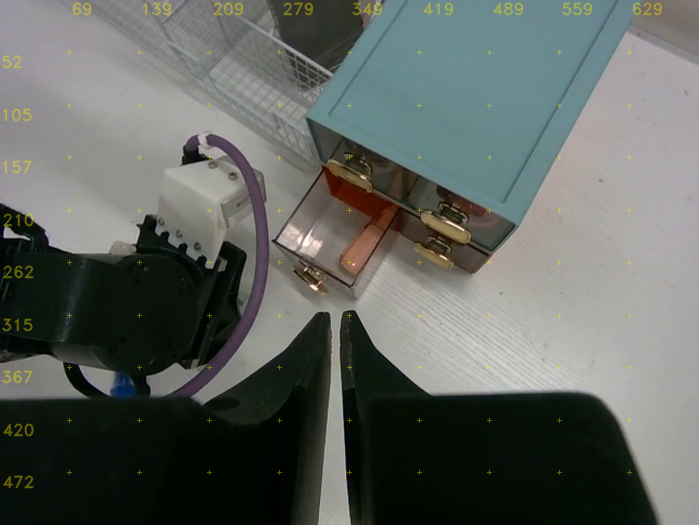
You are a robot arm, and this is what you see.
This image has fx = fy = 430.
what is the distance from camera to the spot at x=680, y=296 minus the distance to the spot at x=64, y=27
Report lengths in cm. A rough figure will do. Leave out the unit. -13
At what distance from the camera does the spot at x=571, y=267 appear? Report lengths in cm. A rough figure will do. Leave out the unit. 41
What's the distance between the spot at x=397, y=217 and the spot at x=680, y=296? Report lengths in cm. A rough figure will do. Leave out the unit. 27
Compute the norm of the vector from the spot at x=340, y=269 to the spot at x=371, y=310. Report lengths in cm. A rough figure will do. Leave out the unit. 5
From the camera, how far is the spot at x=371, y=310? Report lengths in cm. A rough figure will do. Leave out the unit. 41
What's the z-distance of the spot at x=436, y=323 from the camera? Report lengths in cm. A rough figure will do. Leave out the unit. 40
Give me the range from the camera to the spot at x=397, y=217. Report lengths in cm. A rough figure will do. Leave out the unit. 38
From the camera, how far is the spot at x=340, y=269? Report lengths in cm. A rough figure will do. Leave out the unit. 42
